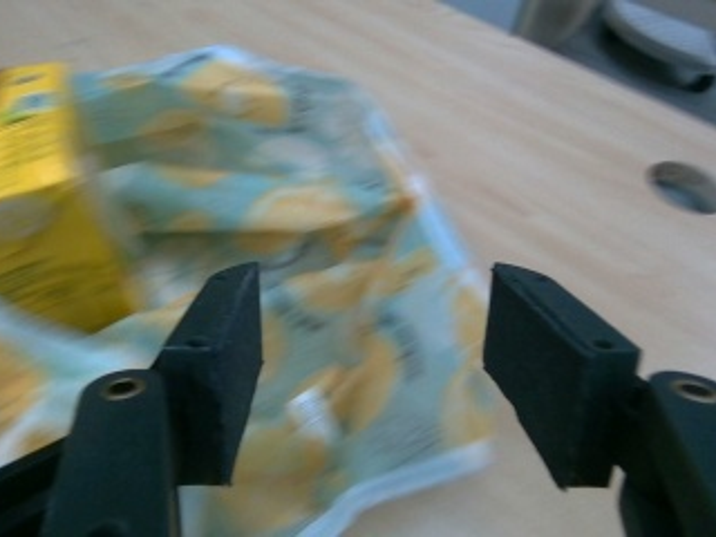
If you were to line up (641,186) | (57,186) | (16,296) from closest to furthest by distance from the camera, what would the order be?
1. (57,186)
2. (16,296)
3. (641,186)

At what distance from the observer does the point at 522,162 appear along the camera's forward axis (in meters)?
0.33

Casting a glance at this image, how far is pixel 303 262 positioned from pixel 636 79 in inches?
66.18

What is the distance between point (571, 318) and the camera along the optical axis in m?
0.08

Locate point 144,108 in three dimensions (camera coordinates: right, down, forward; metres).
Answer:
(-0.094, -0.070, 0.207)

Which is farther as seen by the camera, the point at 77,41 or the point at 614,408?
the point at 77,41

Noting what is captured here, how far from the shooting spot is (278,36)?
15.34 inches

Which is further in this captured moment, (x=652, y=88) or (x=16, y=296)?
(x=652, y=88)

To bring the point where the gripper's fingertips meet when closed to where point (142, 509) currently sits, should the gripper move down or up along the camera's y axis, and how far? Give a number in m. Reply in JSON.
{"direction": "down", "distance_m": 0.017}

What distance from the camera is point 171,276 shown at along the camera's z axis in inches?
8.79

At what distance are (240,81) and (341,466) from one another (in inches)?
6.60

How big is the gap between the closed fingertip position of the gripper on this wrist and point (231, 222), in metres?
0.12

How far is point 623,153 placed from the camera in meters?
0.34

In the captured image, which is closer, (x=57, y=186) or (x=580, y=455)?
(x=580, y=455)

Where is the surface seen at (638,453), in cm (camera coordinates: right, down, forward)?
(3.9, 2.6, 7.0)

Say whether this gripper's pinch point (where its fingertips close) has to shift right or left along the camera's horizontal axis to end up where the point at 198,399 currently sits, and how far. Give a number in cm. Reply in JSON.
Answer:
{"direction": "left", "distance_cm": 2.6}

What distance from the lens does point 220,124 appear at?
219mm

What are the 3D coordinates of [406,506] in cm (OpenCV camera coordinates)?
(1.8, 9.2, 18.9)

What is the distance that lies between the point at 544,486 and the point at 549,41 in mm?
1652

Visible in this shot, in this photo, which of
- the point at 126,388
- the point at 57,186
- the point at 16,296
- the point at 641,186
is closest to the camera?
the point at 126,388

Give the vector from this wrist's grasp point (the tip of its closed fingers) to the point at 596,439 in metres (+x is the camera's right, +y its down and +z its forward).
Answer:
(0.033, 0.019, -0.038)

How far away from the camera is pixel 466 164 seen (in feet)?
1.04

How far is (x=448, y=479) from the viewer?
0.20 m

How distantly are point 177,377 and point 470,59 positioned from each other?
39.7cm

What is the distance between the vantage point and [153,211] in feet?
0.71

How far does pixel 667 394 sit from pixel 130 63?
385mm
